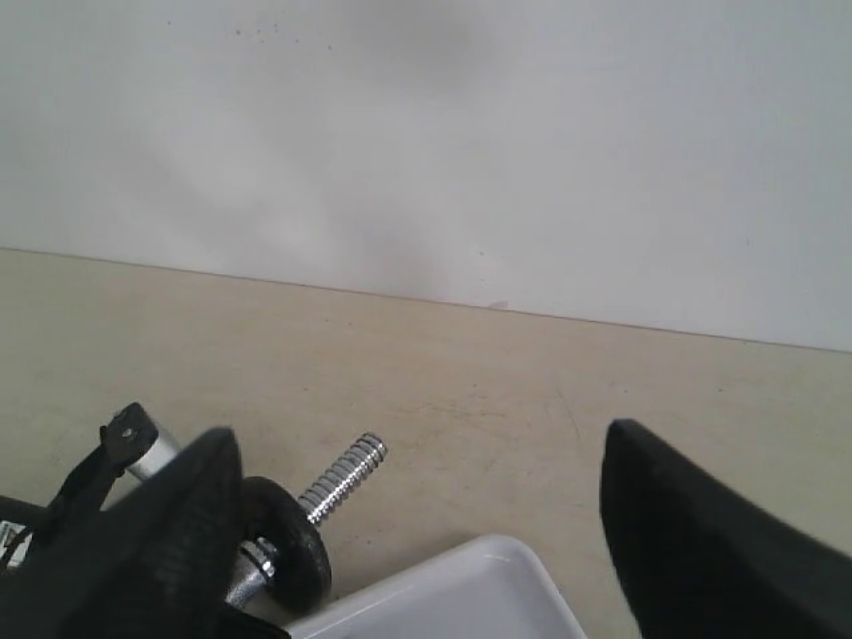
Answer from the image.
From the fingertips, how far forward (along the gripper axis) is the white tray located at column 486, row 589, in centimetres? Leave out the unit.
23.4

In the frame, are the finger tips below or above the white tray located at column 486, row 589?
above

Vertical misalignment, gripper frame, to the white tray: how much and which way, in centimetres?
25.9 down

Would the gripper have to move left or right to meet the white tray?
right

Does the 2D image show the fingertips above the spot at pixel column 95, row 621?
yes

